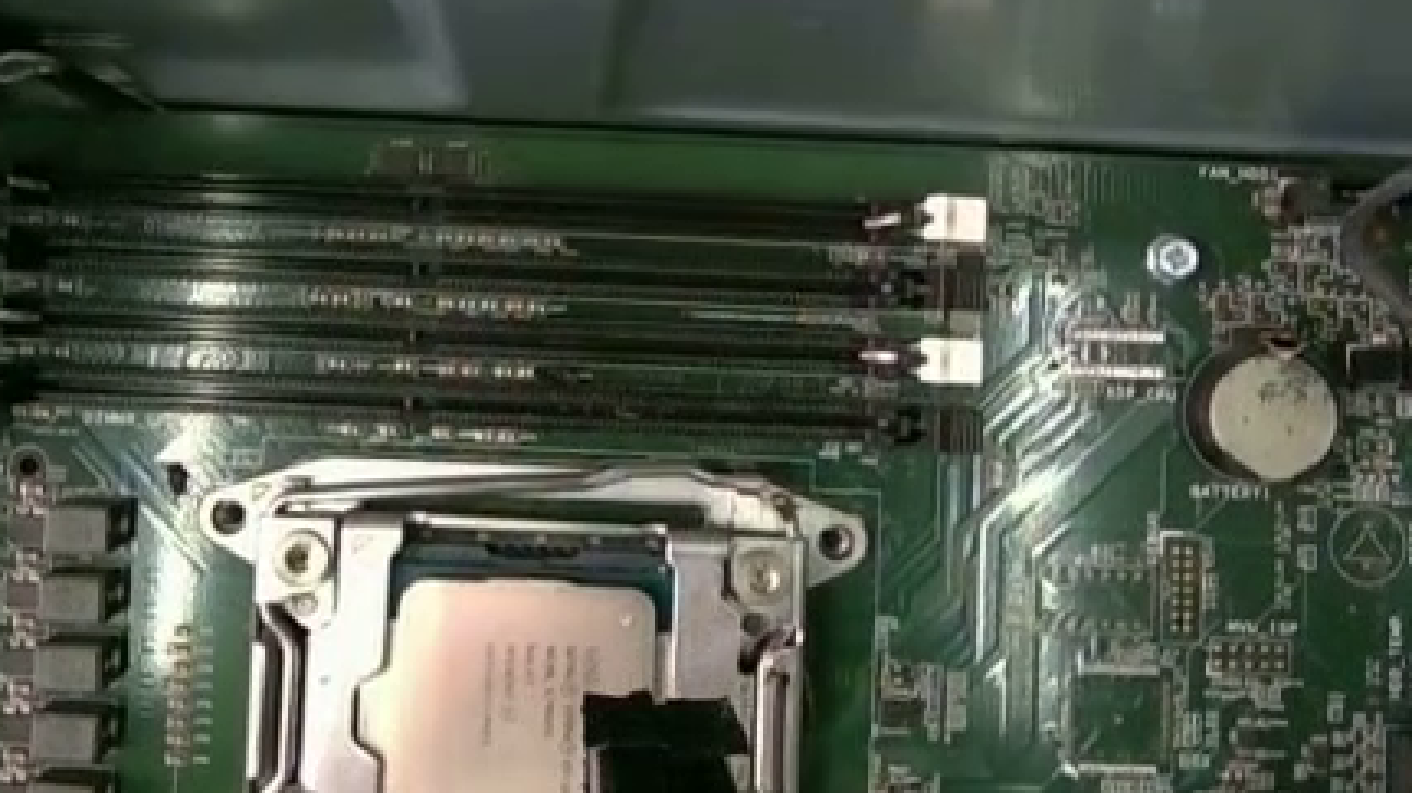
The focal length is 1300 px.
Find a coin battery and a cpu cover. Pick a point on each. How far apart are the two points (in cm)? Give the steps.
Coin battery: at (1259, 411), depth ≈ 19.8 cm
Cpu cover: at (519, 509), depth ≈ 19.9 cm
Gap in the image plane ≈ 11.5 cm
Depth gap = 19.9 - 19.8 = 0.1 cm
Total distance = √(gap in the image plane² + depth gap²) = √(11.5² + 0.1²) = 11.5 cm
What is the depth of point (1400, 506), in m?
0.203
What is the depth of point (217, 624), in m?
0.199
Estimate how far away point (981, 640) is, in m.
0.201
